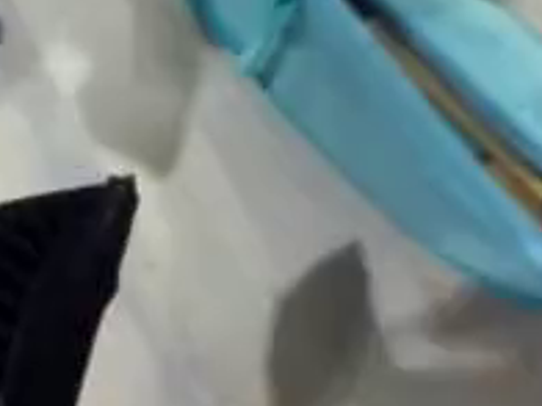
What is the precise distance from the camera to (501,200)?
12.71 inches

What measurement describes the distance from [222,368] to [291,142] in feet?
0.323

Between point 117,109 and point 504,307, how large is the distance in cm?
18.6

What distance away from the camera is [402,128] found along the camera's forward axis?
33.9cm

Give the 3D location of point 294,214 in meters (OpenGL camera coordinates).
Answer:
(0.010, -0.004, -0.428)

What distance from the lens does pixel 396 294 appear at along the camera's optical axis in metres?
0.416

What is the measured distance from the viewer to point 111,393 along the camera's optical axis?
440 mm

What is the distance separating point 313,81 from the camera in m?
0.373

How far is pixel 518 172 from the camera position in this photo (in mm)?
329

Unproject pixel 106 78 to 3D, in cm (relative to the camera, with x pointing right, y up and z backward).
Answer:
(-7.2, 5.5, -45.1)

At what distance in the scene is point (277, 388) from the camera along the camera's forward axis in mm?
424

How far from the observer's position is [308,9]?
343mm

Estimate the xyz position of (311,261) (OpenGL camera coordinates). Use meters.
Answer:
(0.017, -0.024, -0.425)

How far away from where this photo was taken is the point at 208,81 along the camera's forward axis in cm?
44.0
